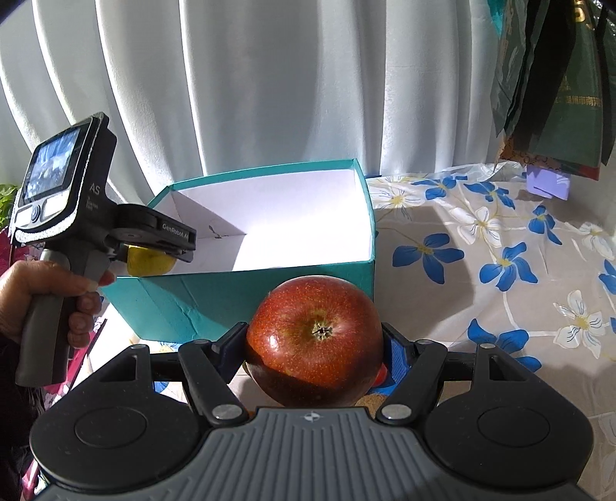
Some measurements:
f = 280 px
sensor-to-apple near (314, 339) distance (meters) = 0.105
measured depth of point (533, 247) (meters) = 0.324
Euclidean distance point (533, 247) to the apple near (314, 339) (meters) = 0.390
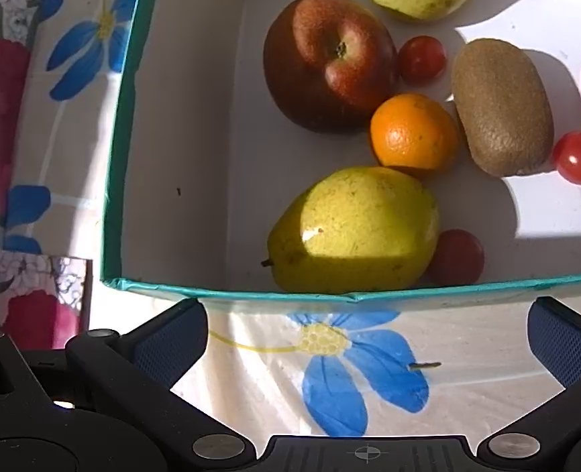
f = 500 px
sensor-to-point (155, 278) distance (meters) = 0.181
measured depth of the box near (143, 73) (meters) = 0.176
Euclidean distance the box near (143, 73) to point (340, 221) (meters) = 0.092
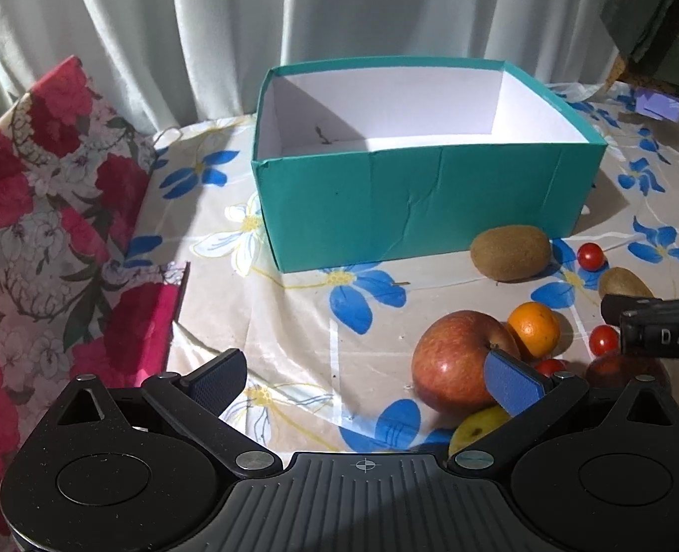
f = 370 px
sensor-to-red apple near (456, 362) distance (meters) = 0.190
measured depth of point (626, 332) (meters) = 0.133
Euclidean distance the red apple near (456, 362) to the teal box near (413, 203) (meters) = 0.126
